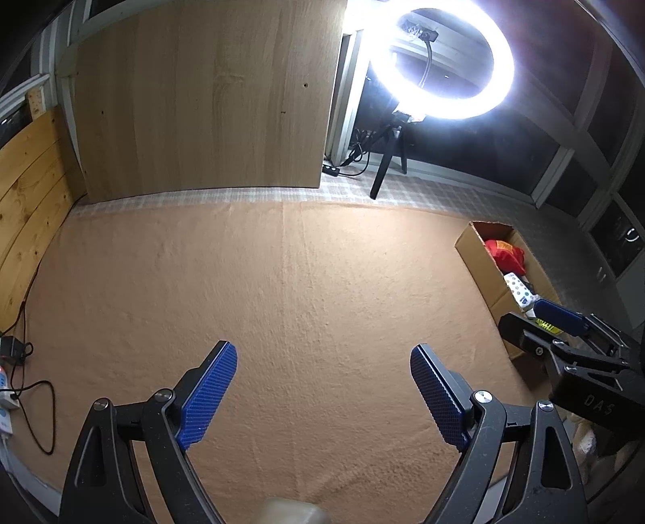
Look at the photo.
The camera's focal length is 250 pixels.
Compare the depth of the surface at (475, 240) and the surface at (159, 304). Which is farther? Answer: surface at (475, 240)
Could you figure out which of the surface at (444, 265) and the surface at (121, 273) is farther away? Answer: surface at (444, 265)
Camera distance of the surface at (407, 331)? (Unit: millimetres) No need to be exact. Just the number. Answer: 318
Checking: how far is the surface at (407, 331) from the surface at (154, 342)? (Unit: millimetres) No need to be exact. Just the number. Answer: 330
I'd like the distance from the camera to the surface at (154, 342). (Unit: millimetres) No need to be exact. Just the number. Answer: 248
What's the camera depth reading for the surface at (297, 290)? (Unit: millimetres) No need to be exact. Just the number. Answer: 330
